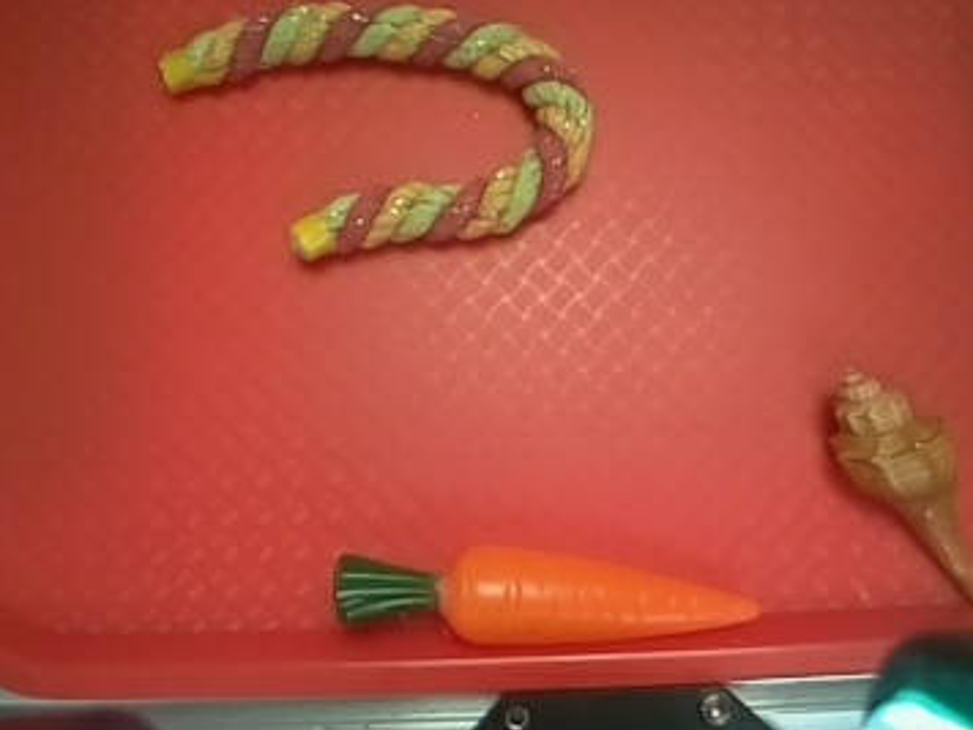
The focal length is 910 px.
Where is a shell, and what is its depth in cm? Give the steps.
Location: (903, 468)
Opposite edges: (893, 510), (952, 450)
Size in the image = √((952 − 893)² + (510 − 450)²) = 84 px
True size ≈ 2.5 cm
Distance = focal length × true size ÷ size in the image = 910 × 2.5 ÷ 84 = 27.1 cm
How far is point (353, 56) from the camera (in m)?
0.289
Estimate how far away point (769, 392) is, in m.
0.290
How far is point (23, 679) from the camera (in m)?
0.270
